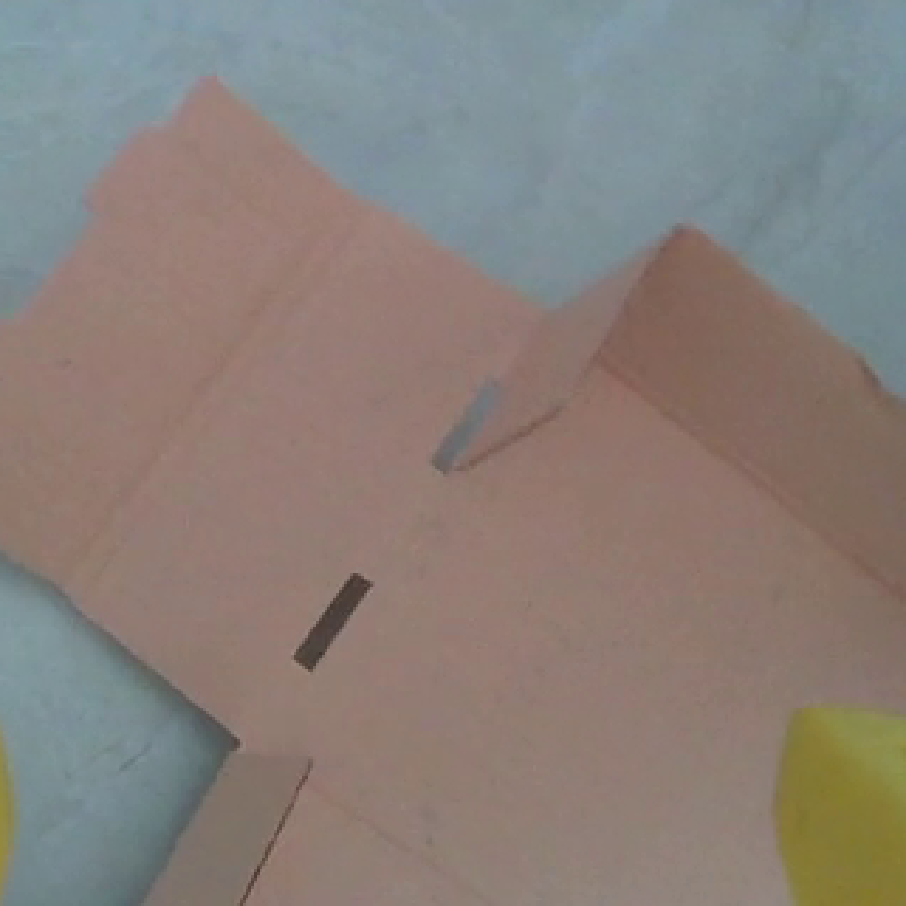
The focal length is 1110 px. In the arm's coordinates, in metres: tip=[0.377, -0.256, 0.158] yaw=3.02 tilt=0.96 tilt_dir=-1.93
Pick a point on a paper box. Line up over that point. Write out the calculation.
Paper box: pixel (568, 659)
Where the gripper would land: (161, 843)
Error right in the picture ≈ 0.078 m
Error up in the picture ≈ 0.035 m
Picture right, in the arm's axes = (cos(yaw), sin(yaw)) = (cos(3.02), sin(3.02)) = (-0.993, 0.121)
Picture up, in the arm's axes = (-sin(yaw), cos(yaw)) = (-0.121, -0.993)
Move = error right * picture right + error up * picture up = 0.078 * (-0.993, 0.121) + 0.035 * (-0.121, -0.993) = (-0.082, -0.025) m
Target = tip + move = (0.377, -0.256) + (-0.082, -0.025) = (0.295, -0.281) m
Length of the move = sqrt((-0.082)^2 + (-0.025)^2) = 0.086 m
Lined up already (within 0.02 m)? 0.086 >= 0.02, so no
